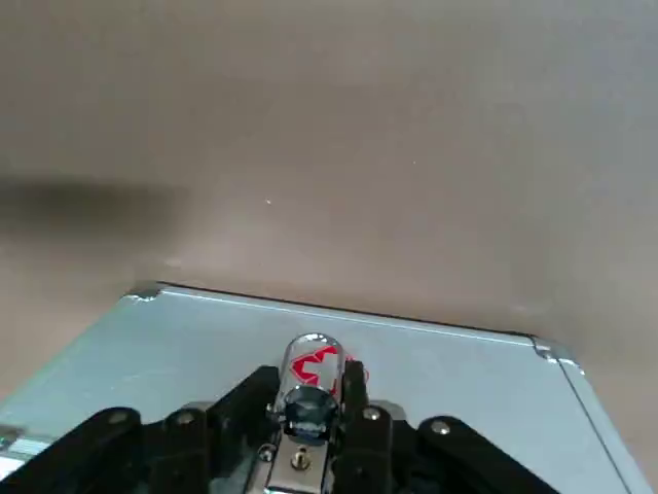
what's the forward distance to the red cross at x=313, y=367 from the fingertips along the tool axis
The red cross at x=313, y=367 is 0.6 centimeters ahead.
